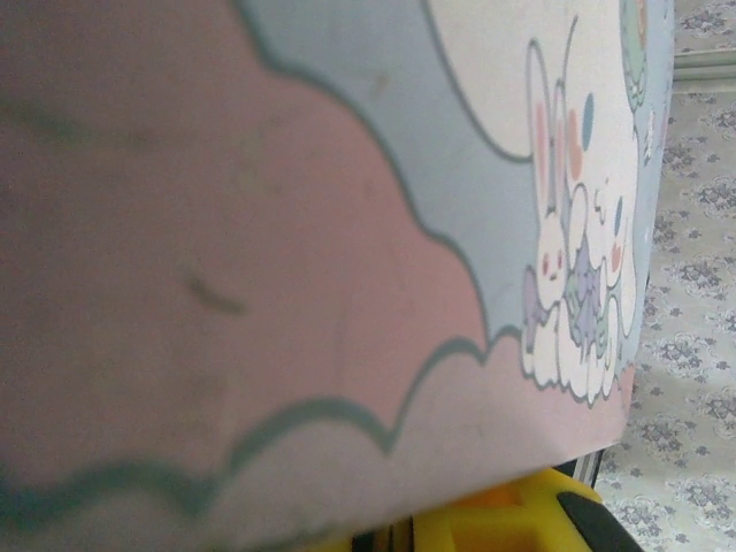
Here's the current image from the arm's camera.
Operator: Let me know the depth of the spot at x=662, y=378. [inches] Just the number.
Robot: 24.7
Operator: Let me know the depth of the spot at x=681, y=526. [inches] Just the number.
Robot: 22.9
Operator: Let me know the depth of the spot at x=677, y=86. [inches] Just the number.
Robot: 27.2
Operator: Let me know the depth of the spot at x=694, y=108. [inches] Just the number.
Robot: 26.6
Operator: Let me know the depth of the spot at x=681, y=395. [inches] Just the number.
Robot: 24.1
